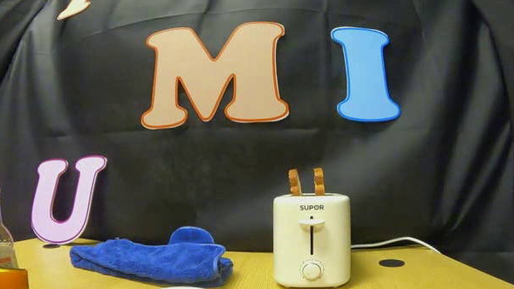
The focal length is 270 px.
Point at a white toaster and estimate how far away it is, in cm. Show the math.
Position in the image: (312, 220)
Edge pixels: (273, 240), (350, 240)
Span in pixels = 350 − 273 = 77 px
True span ≈ 12.4 cm
Distance from the camera = focal length × true span ÷ span in pixels = 270 × 12.4 ÷ 77 = 43.5 cm
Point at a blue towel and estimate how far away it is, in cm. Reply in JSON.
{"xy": [187, 262], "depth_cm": 43.9}
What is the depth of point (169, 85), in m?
0.629
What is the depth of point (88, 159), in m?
0.638
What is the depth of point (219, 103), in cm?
64.3
